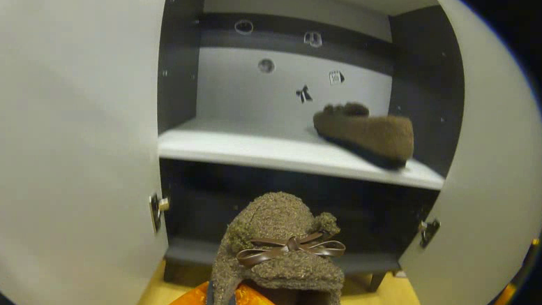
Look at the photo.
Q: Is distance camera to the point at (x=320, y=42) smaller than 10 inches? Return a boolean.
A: false
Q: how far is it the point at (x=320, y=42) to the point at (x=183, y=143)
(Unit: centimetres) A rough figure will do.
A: 46 centimetres
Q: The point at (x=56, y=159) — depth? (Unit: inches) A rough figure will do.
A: 4 inches
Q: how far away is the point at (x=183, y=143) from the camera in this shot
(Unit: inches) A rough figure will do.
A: 12 inches
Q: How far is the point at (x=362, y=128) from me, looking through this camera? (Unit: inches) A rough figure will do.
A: 14 inches
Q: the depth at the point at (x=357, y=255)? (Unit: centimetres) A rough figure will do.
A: 39 centimetres
